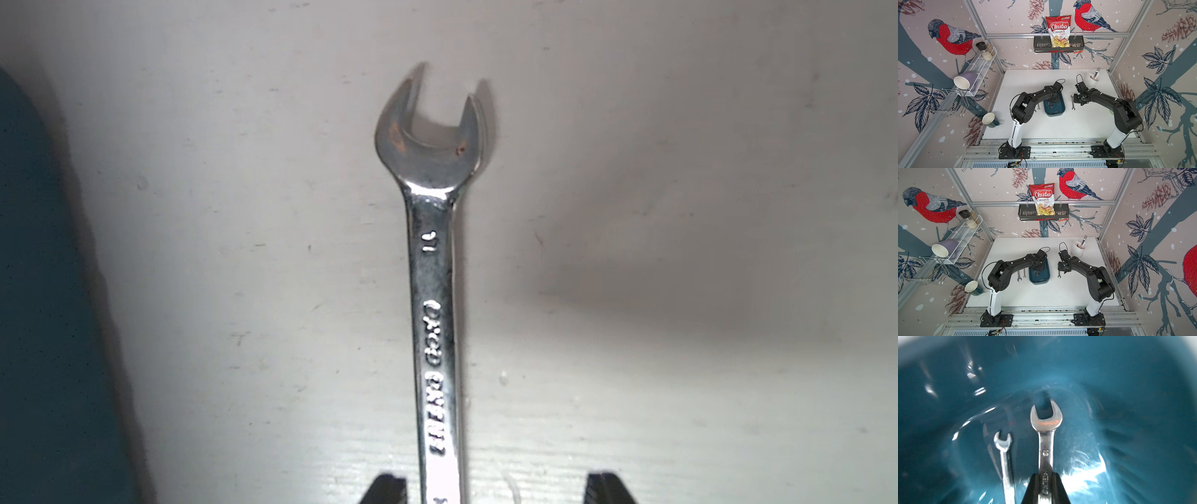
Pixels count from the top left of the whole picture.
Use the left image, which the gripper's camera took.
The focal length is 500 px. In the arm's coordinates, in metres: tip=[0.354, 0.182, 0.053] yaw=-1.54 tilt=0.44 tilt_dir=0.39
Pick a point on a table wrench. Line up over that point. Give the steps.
Table wrench: at (437, 330)
Spot straight below the gripper: (514, 408)
Error right in the image ~ -0.020 m
Error up in the image ~ 0.021 m
Image right, in the arm's axes = (cos(yaw), sin(yaw)) = (cos(-1.54), sin(-1.54)) = (0.031, -1.000)
Image up, in the arm's axes = (-sin(yaw), cos(yaw)) = (1.000, 0.031)
Move = error right * image right + error up * image up = -0.020 * (0.031, -1.000) + 0.021 * (1.000, 0.031) = (0.020, 0.021) m
Goal = tip + move = (0.354, 0.182) + (0.020, 0.021) = (0.374, 0.203) m
Length of the move = sqrt(0.020**2 + 0.021**2) = 0.029 m
Already lined up (within 0.02 m)? 0.029 >= 0.02, so no
